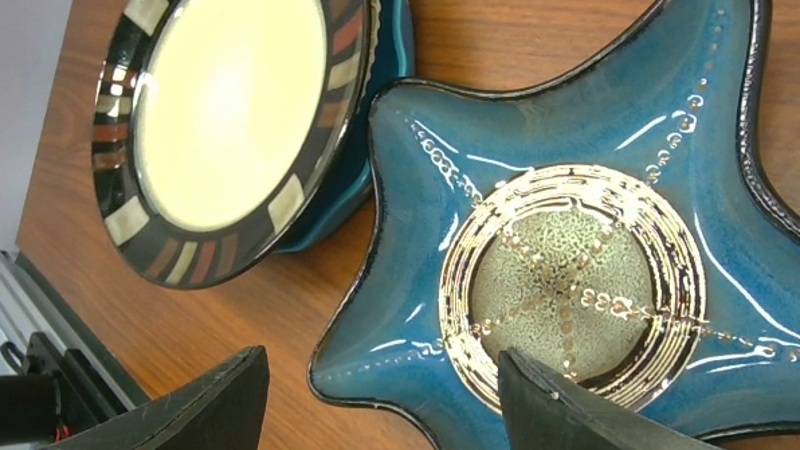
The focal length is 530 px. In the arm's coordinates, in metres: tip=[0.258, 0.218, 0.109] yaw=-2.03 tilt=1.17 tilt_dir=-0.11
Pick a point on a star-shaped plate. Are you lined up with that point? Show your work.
Star-shaped plate: pixel (587, 218)
Going straight down, the gripper lands at: (519, 364)
Error right in the picture ≈ 0.033 m
Error up in the picture ≈ 0.055 m
Picture right, in the arm's axes = (cos(yaw), sin(yaw)) = (cos(-2.03), sin(-2.03)) = (-0.443, -0.896)
Picture up, in the arm's axes = (-sin(yaw), cos(yaw)) = (0.896, -0.443)
Move = error right * picture right + error up * picture up = 0.033 * (-0.443, -0.896) + 0.055 * (0.896, -0.443) = (0.035, -0.054) m
New position = tip + move = (0.258, 0.218) + (0.035, -0.054) = (0.293, 0.164) m
Distance to move = sqrt(0.035^2 + (-0.054)^2) = 0.064 m
Lined up (within 0.02 m)? 0.064 >= 0.02, so no
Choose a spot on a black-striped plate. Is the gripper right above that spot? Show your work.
Black-striped plate: pixel (176, 257)
Going straight down, the gripper lands at: (519, 364)
Error right in the picture ≈ -0.175 m
Error up in the picture ≈ 0.062 m
Picture right, in the arm's axes = (cos(yaw), sin(yaw)) = (cos(-2.03), sin(-2.03)) = (-0.443, -0.896)
Picture up, in the arm's axes = (-sin(yaw), cos(yaw)) = (0.896, -0.443)
Move = error right * picture right + error up * picture up = -0.175 * (-0.443, -0.896) + 0.062 * (0.896, -0.443) = (0.133, 0.129) m
New position = tip + move = (0.258, 0.218) + (0.133, 0.129) = (0.391, 0.347) m
Distance to move = sqrt(0.133^2 + 0.129^2) = 0.185 m
Lined up (within 0.02 m)? 0.185 >= 0.02, so no
